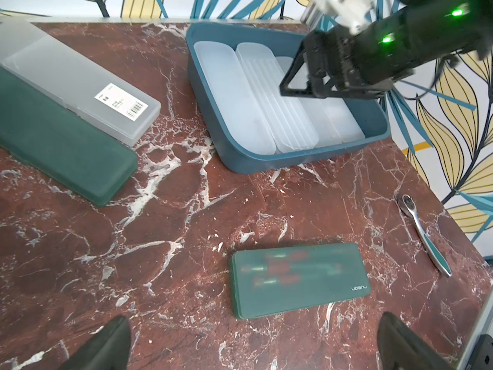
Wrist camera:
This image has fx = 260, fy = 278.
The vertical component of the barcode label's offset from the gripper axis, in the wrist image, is 1.8 centimeters up.
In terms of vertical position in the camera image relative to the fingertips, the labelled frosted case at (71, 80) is further up.
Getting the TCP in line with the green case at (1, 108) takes 27.1 centimeters left and 1.9 centimeters up.
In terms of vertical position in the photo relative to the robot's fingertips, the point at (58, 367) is further down.
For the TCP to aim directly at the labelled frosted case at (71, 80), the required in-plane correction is 22.8 centimeters left and 3.7 centimeters up.
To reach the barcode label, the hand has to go left.
